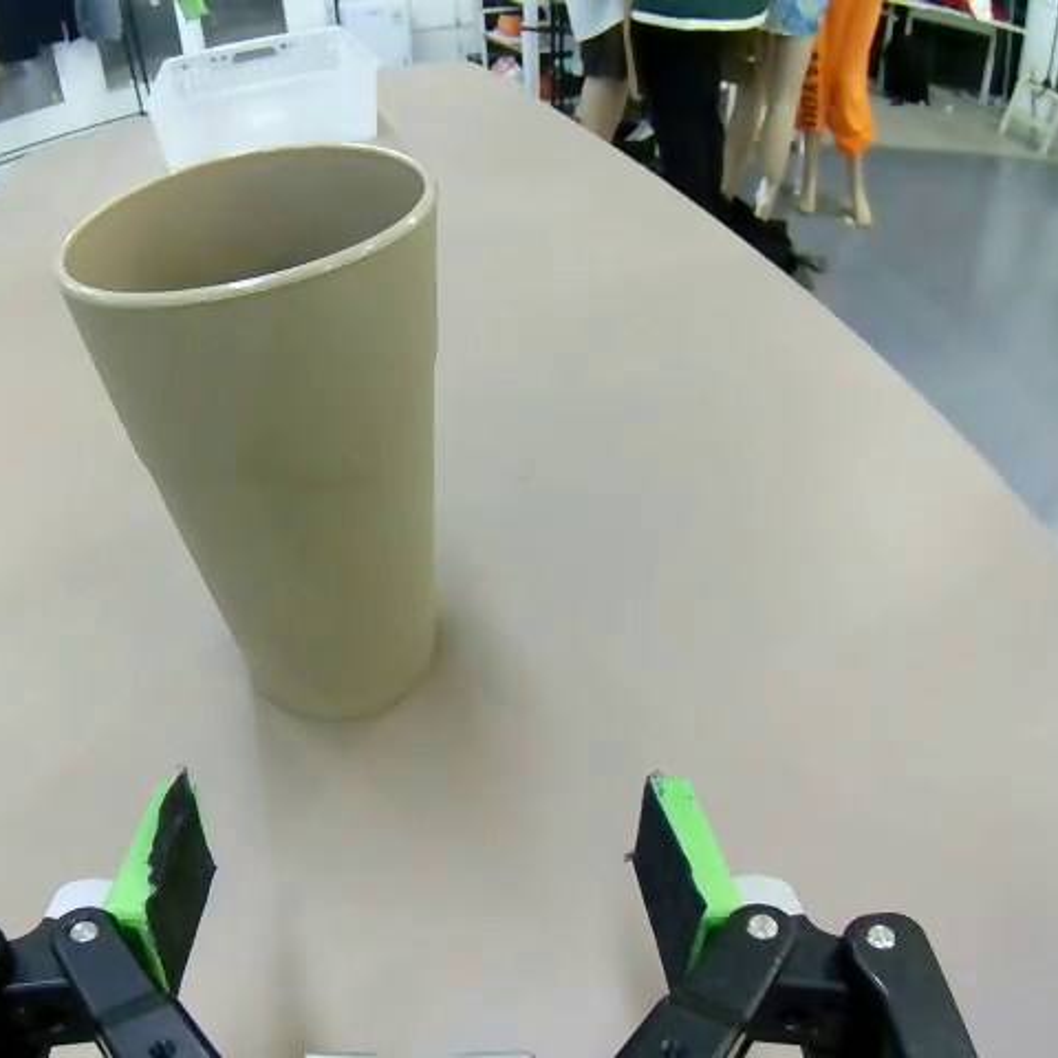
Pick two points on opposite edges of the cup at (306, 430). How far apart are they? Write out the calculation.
Actual size ≈ 7.3 cm
Edge pixels: (129, 433), (433, 428)
Apparent size = √((433 − 129)² + (433 − 428)²) = 304 px
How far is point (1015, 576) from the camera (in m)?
0.271
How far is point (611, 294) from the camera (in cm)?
43.2
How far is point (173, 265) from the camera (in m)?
0.197
